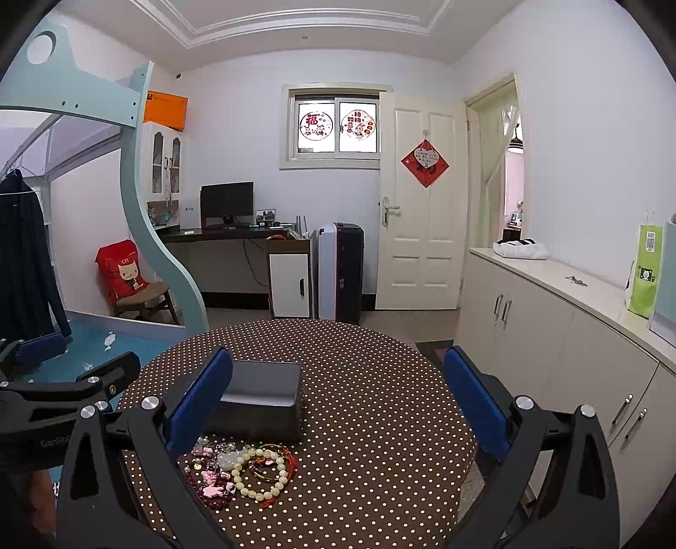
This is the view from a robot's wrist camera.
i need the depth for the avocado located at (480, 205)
no avocado in this image
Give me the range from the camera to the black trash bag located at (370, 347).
not visible
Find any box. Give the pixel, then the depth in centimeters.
(262, 397), 28 cm
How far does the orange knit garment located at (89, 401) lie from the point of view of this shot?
no orange knit garment visible
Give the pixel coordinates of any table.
(380, 400)
